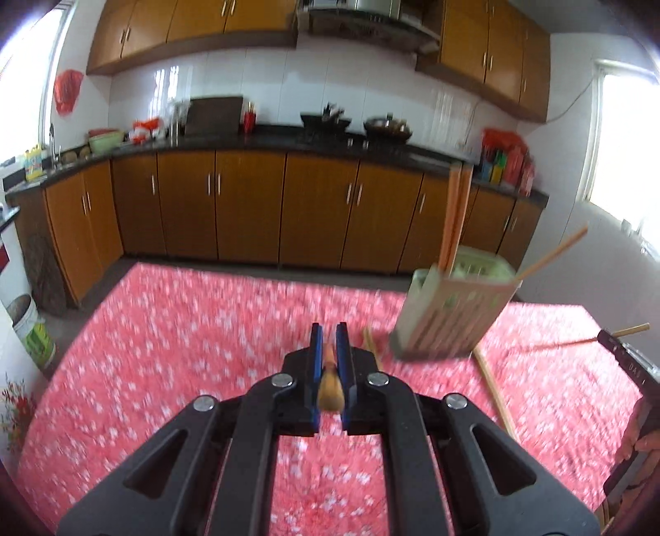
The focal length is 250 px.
Query: How far off is the red floral tablecloth at (x=186, y=330) from whoever took this picture? [inches] Answer in JSON.
Result: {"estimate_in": 11.5}
Query: The surface at (x=318, y=163) and the pale green perforated utensil holder at (x=450, y=313): which one is nearer to the camera? Answer in JSON.
Result: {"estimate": "pale green perforated utensil holder at (x=450, y=313)"}
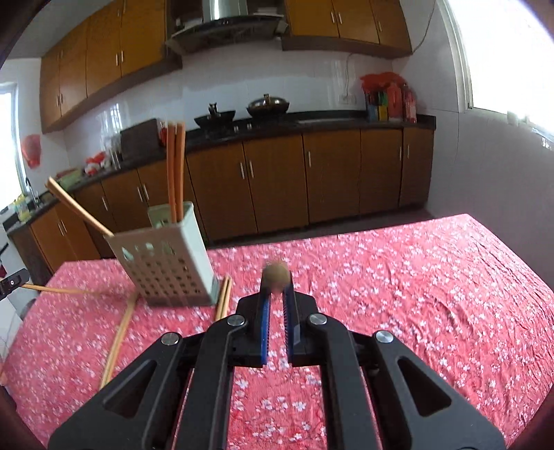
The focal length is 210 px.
Query: How far off is the red floral tablecloth at (x=398, y=277) from whoever took this picture? [inches] Answer in JSON.
Result: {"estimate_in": 11.6}
Query: The surface at (x=276, y=173) and the pale green perforated utensil holder at (x=166, y=256): which one is nearer to the camera? Answer in JSON.
Result: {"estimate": "pale green perforated utensil holder at (x=166, y=256)"}
